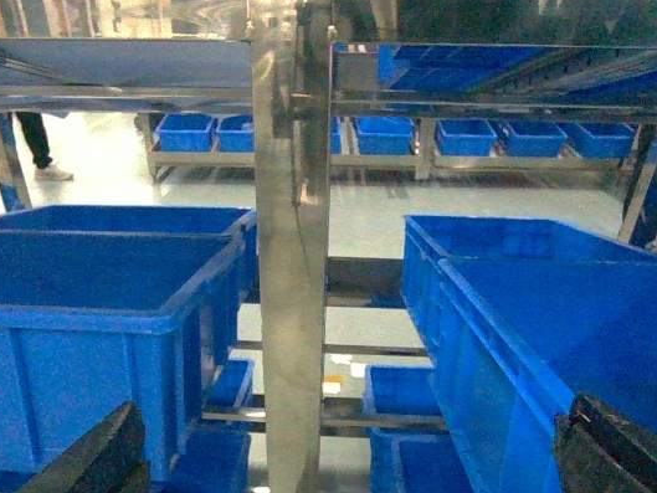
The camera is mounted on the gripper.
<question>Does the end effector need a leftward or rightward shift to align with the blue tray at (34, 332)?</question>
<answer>Should be left.</answer>
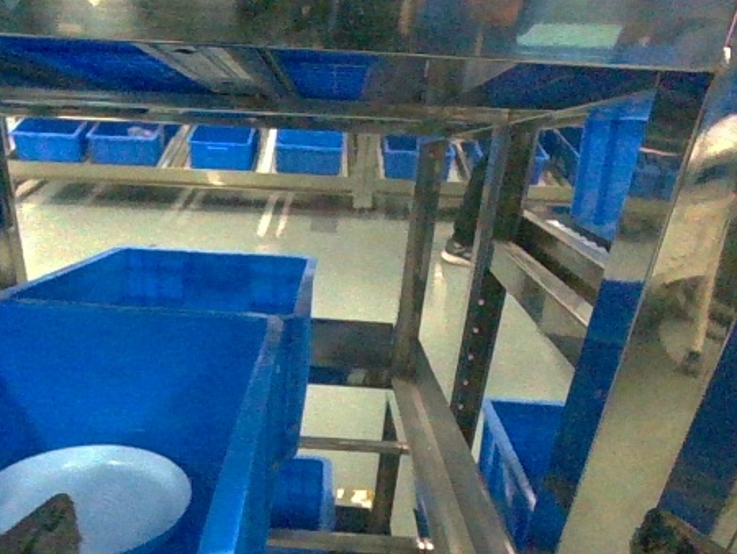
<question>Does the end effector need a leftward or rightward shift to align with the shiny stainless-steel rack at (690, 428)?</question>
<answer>Should be right.</answer>
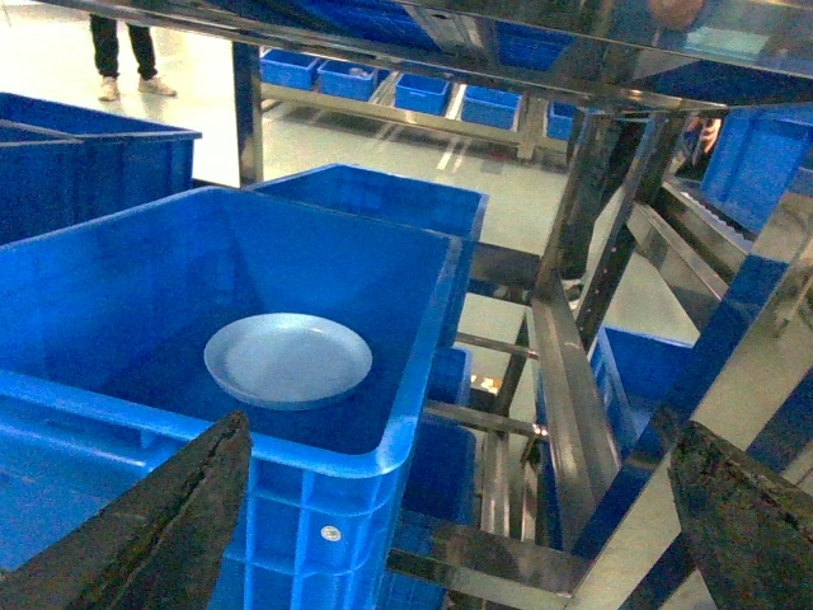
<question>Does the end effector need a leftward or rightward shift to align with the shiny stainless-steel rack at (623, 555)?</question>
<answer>Should be right.</answer>
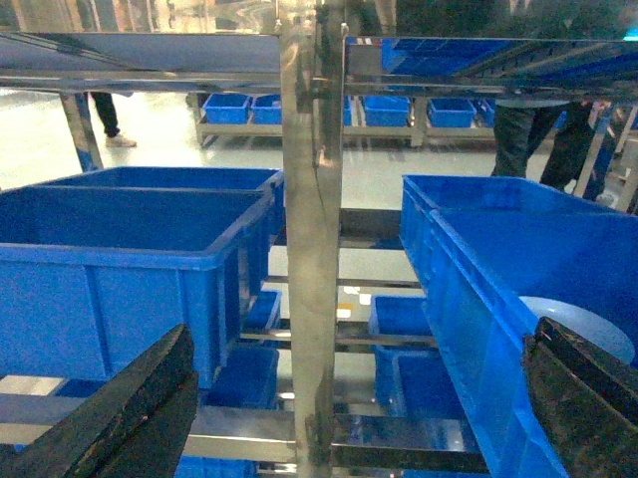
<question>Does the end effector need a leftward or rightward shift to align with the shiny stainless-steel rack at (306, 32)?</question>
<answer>Should be left.</answer>
